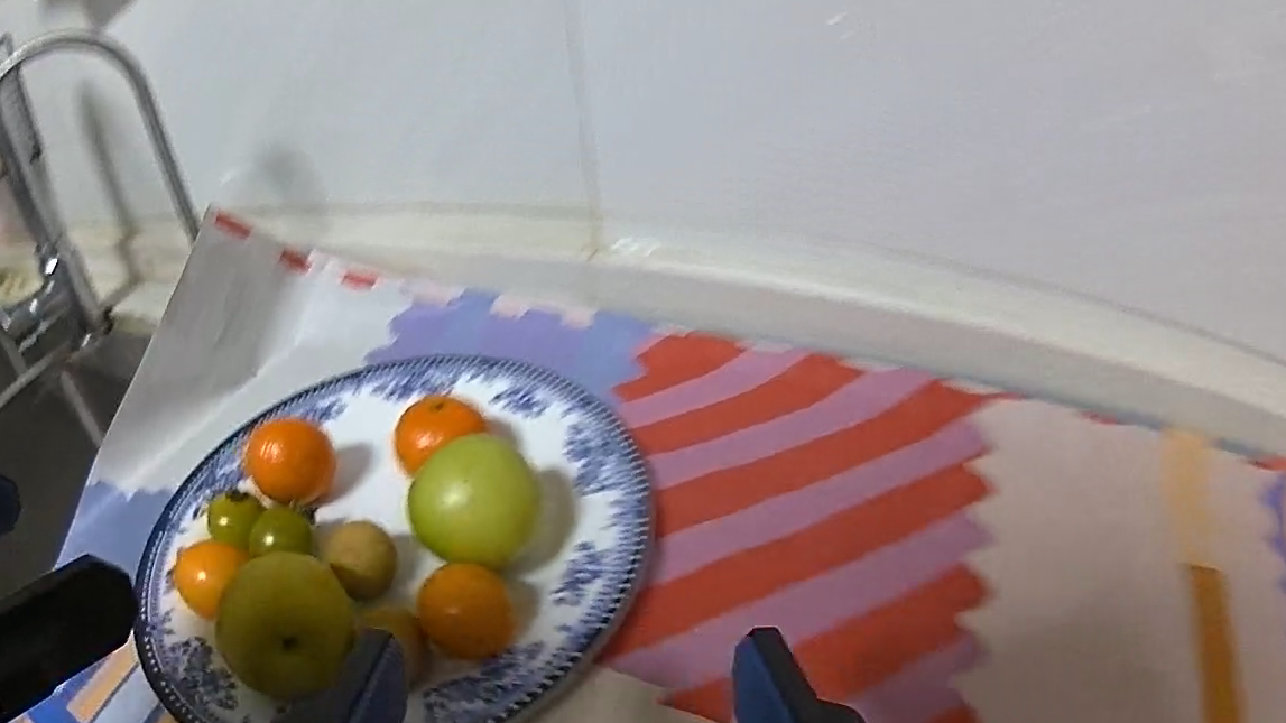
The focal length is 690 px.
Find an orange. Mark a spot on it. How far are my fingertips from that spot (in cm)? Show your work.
Where the fingertips would meet: at (575, 646), depth ≈ 12.9 cm
Orange: at (462, 602), depth ≈ 21.2 cm
Ahead = object depth - fingertip depth = 21.2 - 12.9 = 8.3 cm
Right of the fingertips ≈ -3.5 cm
Down from the fingertips ≈ 0.9 cm
Straight-line distance = sqrt(ahead^2 + right^2 + down^2) = sqrt(8.3^2 + (-3.5)^2 + 0.9^2) = 9.1 cm
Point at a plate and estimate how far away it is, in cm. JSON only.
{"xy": [574, 582], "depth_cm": 23.6}
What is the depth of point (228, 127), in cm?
41.3
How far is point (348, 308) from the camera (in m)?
0.406
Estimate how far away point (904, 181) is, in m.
0.259
